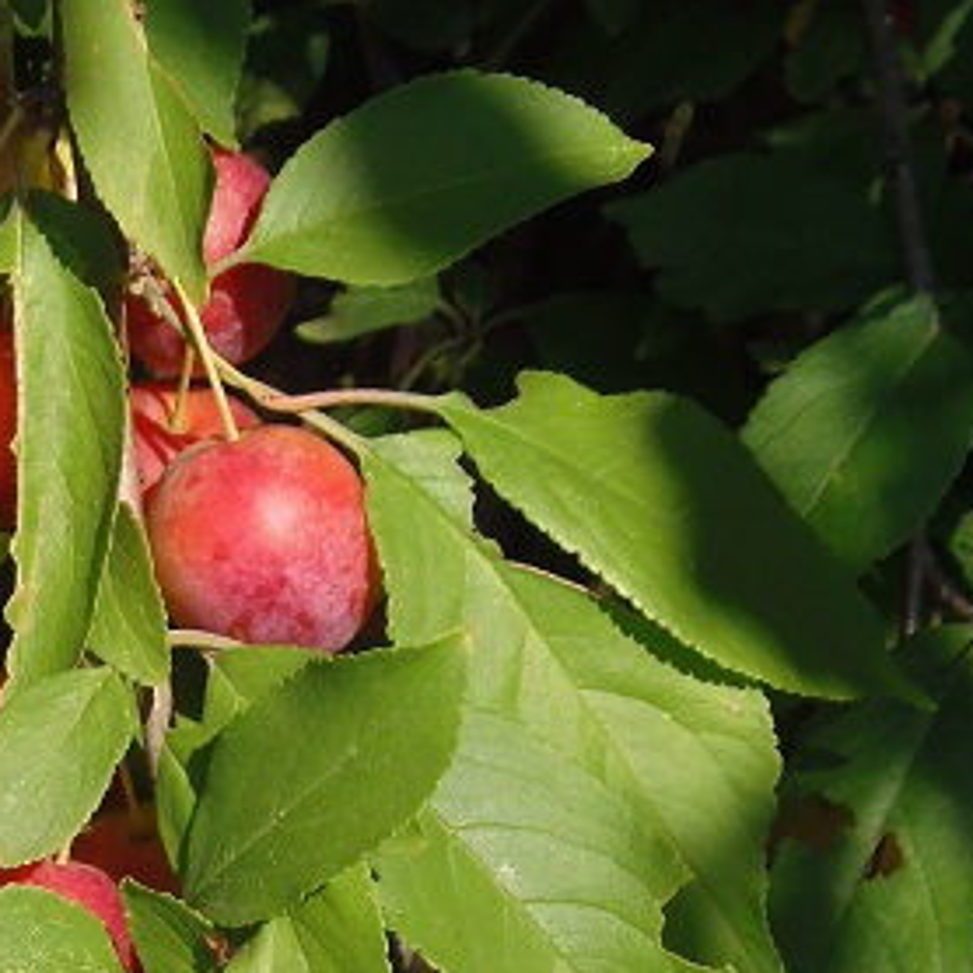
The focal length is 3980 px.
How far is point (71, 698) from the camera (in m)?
0.439
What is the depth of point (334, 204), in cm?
48.7
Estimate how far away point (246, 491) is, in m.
0.465
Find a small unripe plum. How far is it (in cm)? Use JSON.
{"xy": [264, 540], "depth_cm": 46.5}
